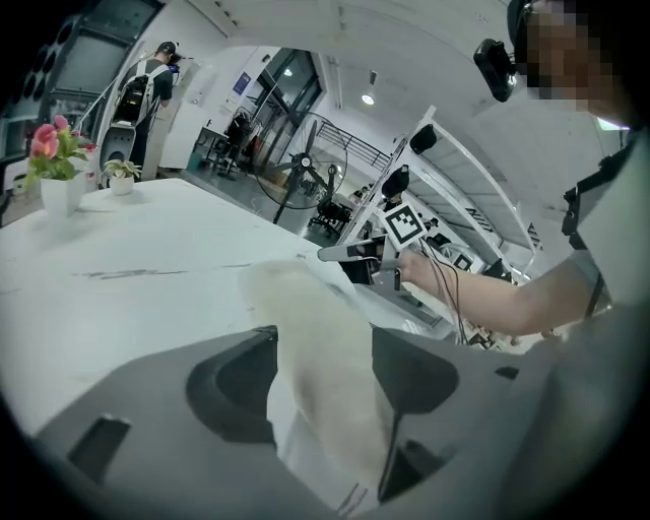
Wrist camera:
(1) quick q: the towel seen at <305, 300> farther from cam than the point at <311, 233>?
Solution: No.
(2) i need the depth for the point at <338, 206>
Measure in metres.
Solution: I'd estimate 2.525m.
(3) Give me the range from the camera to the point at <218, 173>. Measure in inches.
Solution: The camera is 101.4in from the point at <218, 173>.
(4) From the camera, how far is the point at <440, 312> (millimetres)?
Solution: Its depth is about 1279mm.
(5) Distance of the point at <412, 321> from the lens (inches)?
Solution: It's roughly 72.7in from the lens.
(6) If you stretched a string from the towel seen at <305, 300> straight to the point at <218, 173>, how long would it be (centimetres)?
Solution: About 362.3cm.
